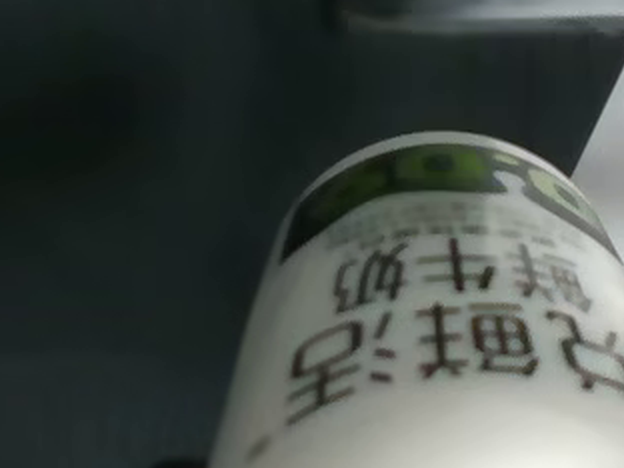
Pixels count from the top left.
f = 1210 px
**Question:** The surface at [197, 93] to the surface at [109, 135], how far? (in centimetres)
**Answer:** 3.4 centimeters

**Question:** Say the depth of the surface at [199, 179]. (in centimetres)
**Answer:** 35.3 centimeters

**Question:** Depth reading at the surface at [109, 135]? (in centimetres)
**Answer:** 32.1 centimeters

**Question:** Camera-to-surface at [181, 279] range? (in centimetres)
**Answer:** 35.5 centimeters

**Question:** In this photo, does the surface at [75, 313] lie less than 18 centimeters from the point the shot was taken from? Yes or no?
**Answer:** no

